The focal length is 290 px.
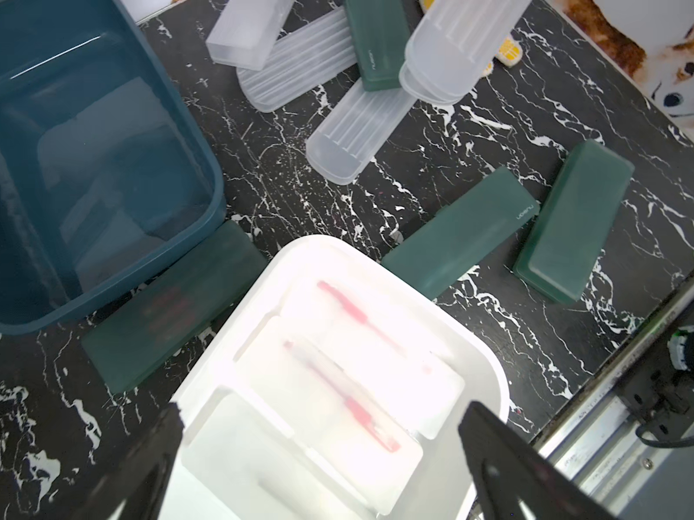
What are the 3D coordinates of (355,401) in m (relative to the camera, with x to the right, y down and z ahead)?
(0.007, 0.134, 0.301)

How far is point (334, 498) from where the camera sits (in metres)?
0.284

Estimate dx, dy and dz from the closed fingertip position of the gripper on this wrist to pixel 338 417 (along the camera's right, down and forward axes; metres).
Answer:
(-0.002, 0.100, 0.200)

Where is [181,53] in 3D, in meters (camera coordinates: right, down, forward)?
(-0.234, -0.273, 0.386)

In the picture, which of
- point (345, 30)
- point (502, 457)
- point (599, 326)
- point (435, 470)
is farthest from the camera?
point (345, 30)

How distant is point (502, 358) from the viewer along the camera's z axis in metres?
0.352

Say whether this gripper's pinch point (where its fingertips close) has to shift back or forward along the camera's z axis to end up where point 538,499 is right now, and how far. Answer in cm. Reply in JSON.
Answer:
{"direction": "back", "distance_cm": 2.3}

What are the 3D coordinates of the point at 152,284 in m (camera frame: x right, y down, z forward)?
(-0.208, 0.025, 0.296)

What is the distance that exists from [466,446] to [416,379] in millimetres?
219

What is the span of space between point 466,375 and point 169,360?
31.5cm

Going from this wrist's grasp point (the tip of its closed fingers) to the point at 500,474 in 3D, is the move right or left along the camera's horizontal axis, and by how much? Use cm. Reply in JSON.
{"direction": "right", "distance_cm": 5.0}

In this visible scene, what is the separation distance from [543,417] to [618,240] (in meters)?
0.233

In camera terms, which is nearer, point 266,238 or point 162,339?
point 162,339

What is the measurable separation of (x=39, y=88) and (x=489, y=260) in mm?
620

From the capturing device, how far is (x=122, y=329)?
283mm

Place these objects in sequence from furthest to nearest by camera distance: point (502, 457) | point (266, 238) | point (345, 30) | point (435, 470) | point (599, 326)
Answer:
point (345, 30) > point (599, 326) > point (266, 238) > point (435, 470) > point (502, 457)

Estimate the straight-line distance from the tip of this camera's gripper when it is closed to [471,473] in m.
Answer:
0.051

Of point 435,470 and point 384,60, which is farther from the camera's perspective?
point 384,60

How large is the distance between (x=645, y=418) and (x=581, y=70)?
0.437 meters

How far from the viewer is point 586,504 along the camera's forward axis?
0.217 ft

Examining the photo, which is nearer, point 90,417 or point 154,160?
point 90,417

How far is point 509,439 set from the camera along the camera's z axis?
0.277ft

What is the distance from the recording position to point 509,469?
0.268 feet

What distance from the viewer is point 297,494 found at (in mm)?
284

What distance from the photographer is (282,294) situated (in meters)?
0.314

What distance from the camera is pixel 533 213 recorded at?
0.364 metres

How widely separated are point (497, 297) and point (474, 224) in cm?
8.7
